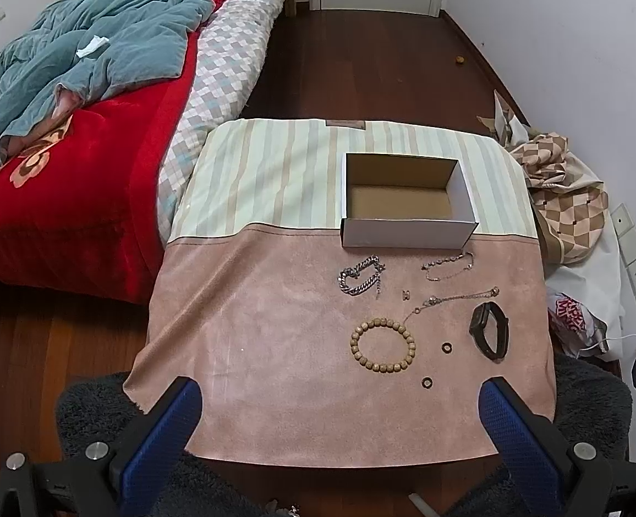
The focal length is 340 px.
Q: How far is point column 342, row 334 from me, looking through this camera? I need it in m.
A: ~0.415m
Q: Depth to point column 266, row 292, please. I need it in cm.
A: ~44.5cm
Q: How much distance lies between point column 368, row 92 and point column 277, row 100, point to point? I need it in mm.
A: ~408mm
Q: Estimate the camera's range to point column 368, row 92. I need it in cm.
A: ~138.7cm
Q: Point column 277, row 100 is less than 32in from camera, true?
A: no
